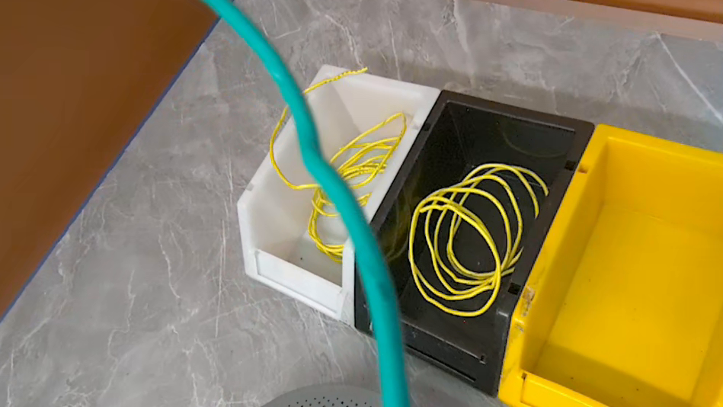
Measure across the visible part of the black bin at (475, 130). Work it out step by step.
Actual size ≈ 18.2 cm
Opposite edges: (416, 355), (508, 105)
Size in pixels = √((508 − 416)² + (355 − 105)²) = 266 px
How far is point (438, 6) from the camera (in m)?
0.551
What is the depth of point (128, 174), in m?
0.602
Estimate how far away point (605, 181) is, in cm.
37.0
